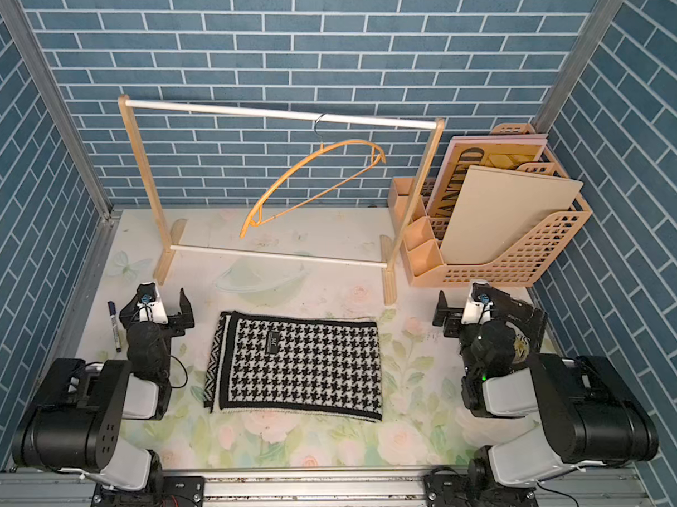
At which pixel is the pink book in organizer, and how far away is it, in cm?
(463, 152), 97.2 cm
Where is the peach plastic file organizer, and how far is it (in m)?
(500, 217), 0.956 m
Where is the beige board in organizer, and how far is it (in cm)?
(499, 203), 93.8 cm
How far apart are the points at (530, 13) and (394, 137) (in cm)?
37.7
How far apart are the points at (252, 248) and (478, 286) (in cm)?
58.2
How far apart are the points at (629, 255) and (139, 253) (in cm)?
110.8
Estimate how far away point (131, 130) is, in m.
0.82
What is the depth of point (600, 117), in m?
0.87
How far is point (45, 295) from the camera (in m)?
0.97
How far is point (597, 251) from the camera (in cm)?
87.4
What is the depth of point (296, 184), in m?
1.22
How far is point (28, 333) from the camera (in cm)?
90.5
